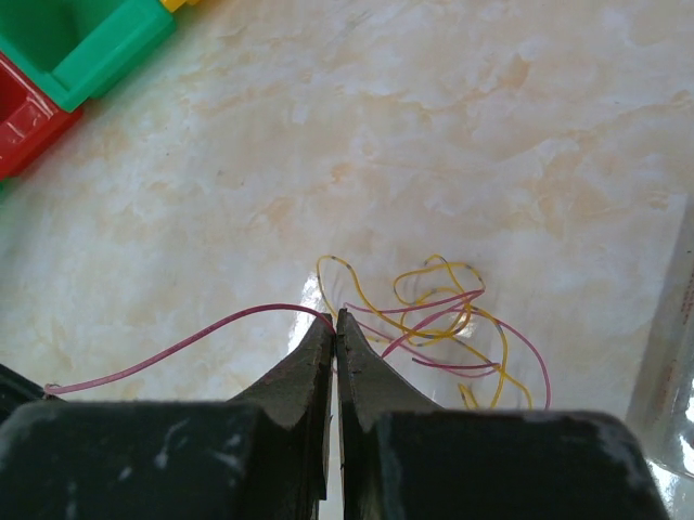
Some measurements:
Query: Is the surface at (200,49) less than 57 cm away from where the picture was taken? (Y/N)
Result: Y
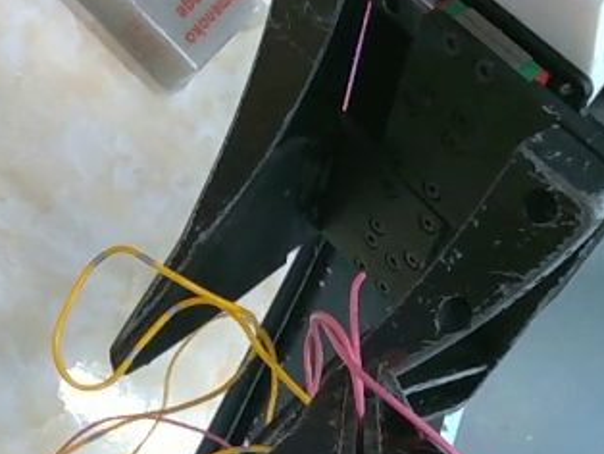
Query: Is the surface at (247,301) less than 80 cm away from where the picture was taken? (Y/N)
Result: Y
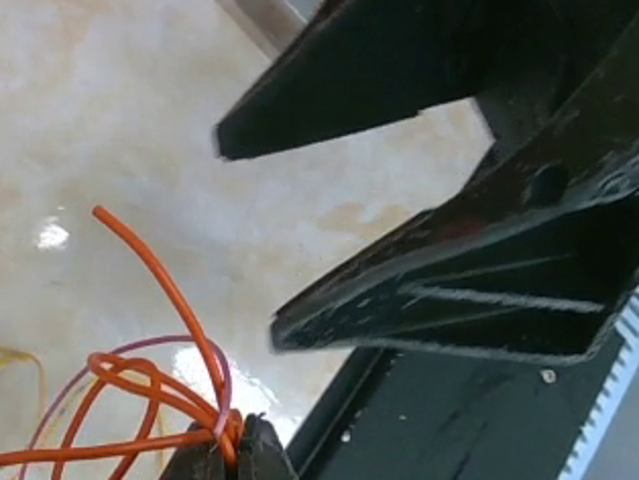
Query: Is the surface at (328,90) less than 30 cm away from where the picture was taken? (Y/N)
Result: Y
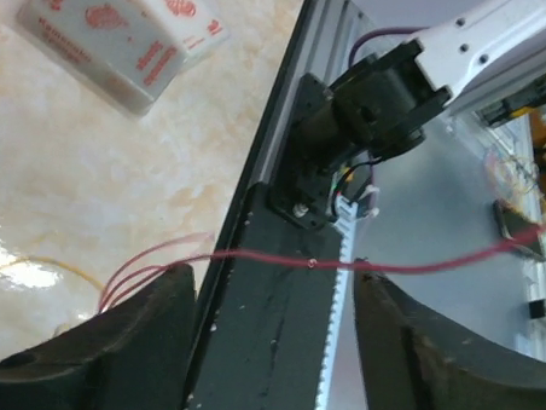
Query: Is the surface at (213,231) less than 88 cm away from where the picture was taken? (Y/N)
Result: Y
